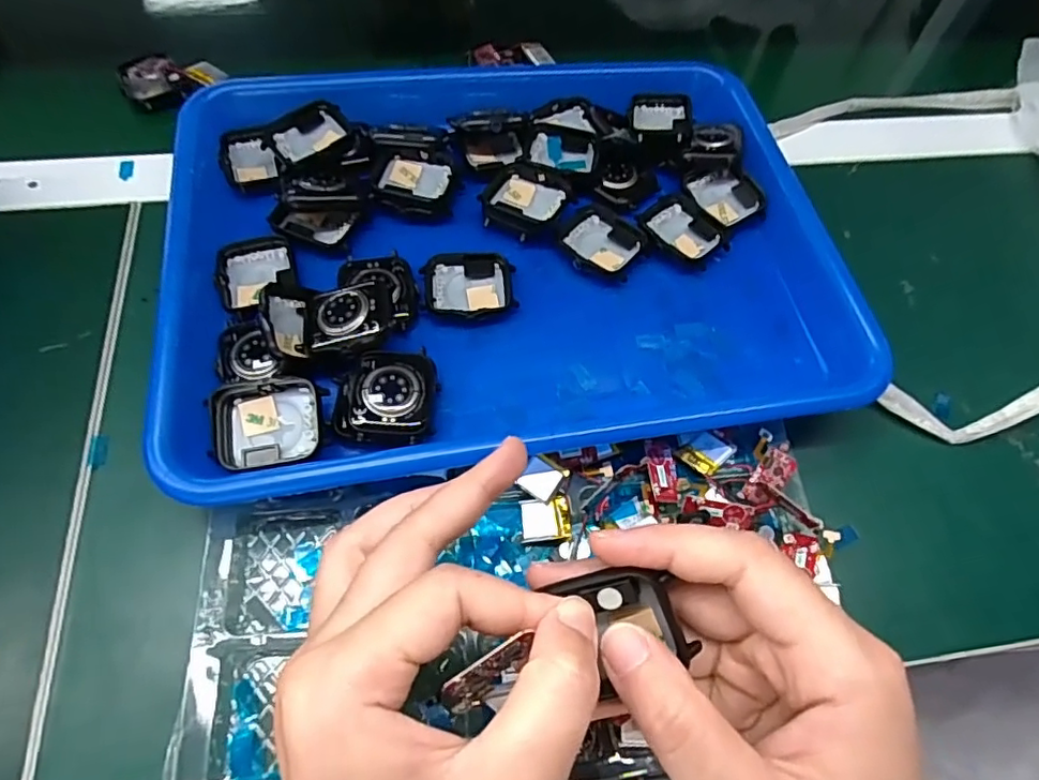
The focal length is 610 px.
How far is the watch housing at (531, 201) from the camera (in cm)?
32.7
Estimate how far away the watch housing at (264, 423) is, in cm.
25.2
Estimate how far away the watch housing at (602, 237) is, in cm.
32.3
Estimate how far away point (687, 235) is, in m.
0.327
